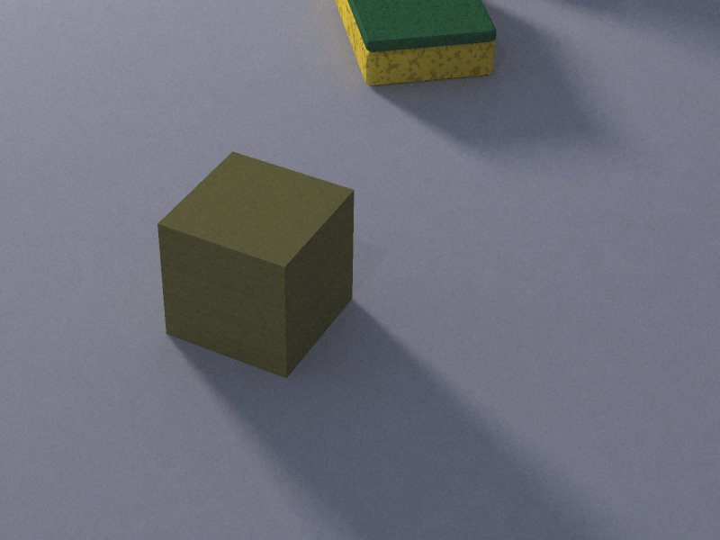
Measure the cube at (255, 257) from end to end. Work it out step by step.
Real span: about 7.6 cm
Opposite edges: (225, 354), (284, 168)
Span in the image = sqrt((284 - 225)^2 + (354 - 168)^2) = 195 px
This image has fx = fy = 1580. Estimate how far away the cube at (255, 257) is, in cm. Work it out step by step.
Depth = focal length * real span / span in the image = 1580 * 7.6 / 195 = 61.6 cm
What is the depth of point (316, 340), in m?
0.618
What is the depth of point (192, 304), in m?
0.604
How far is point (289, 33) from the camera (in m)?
0.804
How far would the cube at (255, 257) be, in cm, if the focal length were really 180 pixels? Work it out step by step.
Depth = focal length * real span / span in the image = 180 * 7.6 / 195 = 7.0 cm
